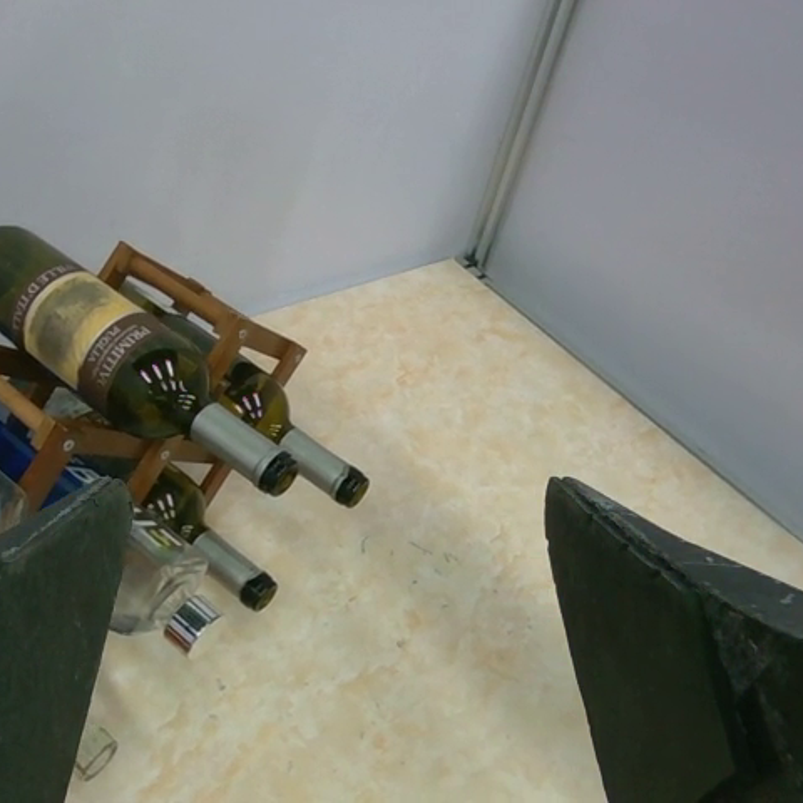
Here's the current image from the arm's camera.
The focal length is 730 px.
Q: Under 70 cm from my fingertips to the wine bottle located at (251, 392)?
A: yes
